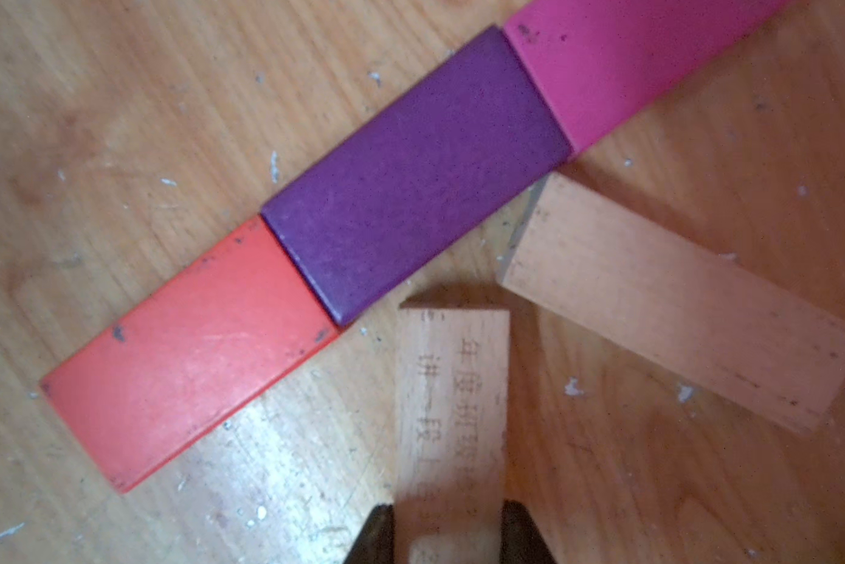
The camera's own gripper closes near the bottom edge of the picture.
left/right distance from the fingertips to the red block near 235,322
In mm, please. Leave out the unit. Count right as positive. -46
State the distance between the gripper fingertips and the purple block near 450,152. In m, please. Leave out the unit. 0.078
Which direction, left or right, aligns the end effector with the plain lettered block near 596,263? right
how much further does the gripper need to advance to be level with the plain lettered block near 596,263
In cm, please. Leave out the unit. 1.7
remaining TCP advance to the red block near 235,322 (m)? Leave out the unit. 0.012
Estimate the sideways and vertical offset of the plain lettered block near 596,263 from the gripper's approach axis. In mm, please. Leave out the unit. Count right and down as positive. [30, -55]
